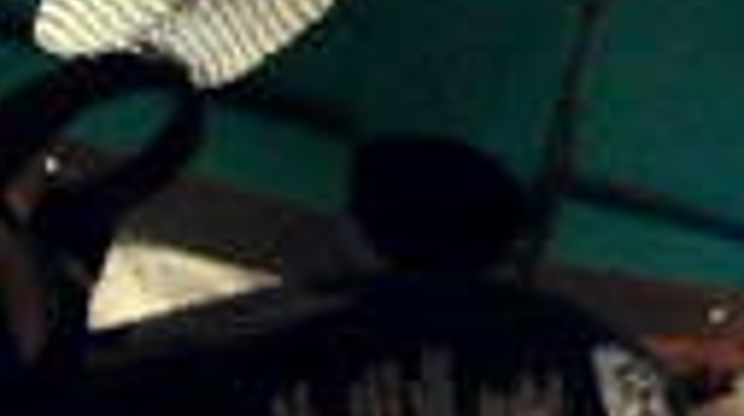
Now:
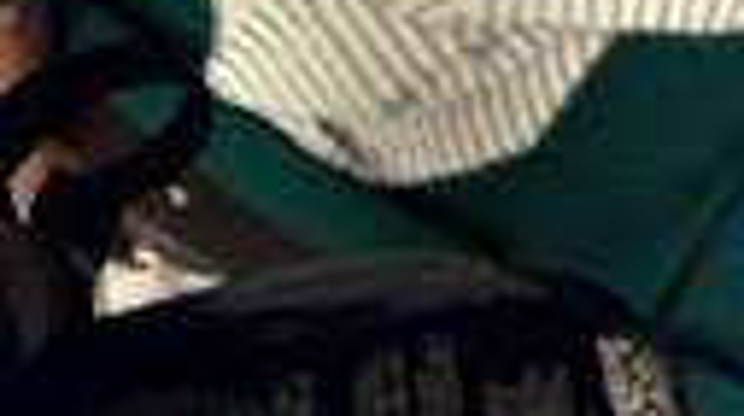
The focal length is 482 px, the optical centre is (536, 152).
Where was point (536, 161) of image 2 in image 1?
[343, 18]
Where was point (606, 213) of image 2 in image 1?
[421, 56]
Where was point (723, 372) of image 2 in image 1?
[597, 205]
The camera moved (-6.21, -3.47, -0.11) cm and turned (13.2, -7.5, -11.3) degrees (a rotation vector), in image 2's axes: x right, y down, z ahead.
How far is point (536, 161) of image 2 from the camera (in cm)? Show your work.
Same point in image 1: (343, 18)
Lens distortion: too large to triangulate
Depth by eye ~ 25.6 cm
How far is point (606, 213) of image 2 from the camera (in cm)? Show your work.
Same point in image 1: (421, 56)
Lens distortion: small
With the camera's turn undone = (421, 56) rotated by (-13.2, 7.5, 11.3) degrees = (497, 155)
Disparity in x = 497 - 606 = -109 px
Pixels from centre = 497 - 536 = -39 px
Depth = (focal length * move right - pixels from centre * move ahead) / disparity = (482 * (-6.21) - (-39) * (-0.11)) / (-109) = (-2993.22 - 4.29) / (-109) = -2997.51 / (-109) = 27.5 cm
